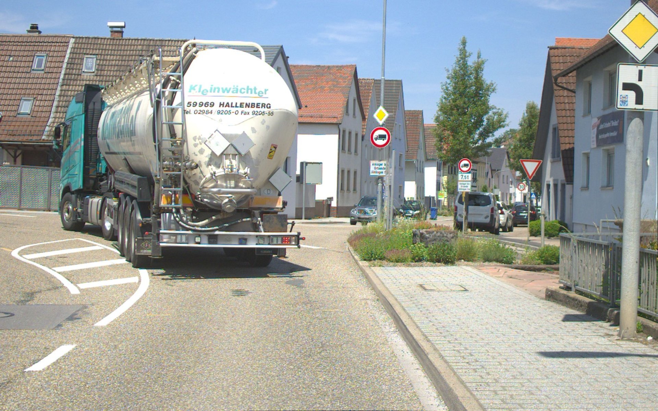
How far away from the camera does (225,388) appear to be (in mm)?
9039

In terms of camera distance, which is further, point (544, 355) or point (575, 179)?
point (575, 179)

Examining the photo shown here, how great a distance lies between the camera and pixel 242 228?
61.1 ft

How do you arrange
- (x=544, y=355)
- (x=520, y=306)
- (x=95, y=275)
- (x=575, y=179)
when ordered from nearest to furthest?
(x=544, y=355) → (x=520, y=306) → (x=95, y=275) → (x=575, y=179)

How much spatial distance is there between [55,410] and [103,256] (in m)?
15.7

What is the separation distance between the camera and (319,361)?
404 inches

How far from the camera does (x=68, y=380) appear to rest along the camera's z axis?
365 inches

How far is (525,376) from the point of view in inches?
346

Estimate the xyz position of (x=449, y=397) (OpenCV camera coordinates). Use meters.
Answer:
(0.87, 1.38, 8.32)

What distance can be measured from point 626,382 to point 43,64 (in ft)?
167

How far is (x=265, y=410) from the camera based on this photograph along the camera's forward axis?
26.4 ft

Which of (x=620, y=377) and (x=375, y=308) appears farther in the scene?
(x=375, y=308)

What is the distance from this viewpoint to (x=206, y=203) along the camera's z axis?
18933mm

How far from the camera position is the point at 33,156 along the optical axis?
53.8m

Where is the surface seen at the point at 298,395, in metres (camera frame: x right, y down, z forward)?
(-0.21, 1.42, 8.64)

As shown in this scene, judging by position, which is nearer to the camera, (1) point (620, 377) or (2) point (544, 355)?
(1) point (620, 377)

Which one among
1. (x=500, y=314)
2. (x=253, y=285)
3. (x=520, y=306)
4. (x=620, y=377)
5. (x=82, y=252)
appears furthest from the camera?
(x=82, y=252)

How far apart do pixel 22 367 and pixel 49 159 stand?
149 feet

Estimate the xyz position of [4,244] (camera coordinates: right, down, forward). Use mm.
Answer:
(-7284, 970, 26521)

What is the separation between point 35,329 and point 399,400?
550 centimetres

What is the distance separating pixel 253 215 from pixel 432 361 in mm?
9722

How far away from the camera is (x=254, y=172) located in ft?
60.9

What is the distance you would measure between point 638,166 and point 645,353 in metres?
25.6
